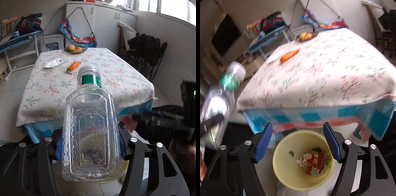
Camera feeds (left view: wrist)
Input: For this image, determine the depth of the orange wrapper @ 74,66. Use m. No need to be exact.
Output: Roughly 0.35 meters from the viewpoint.
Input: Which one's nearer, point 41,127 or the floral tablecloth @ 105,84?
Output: That would be point 41,127.
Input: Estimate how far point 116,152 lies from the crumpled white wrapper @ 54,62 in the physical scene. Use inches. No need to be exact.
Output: Somewhere around 17 inches.
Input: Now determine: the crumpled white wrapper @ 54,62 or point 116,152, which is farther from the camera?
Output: The crumpled white wrapper @ 54,62 is more distant.
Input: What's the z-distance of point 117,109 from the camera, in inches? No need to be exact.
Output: About 13 inches from the camera.
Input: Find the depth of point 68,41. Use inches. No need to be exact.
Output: About 45 inches from the camera.
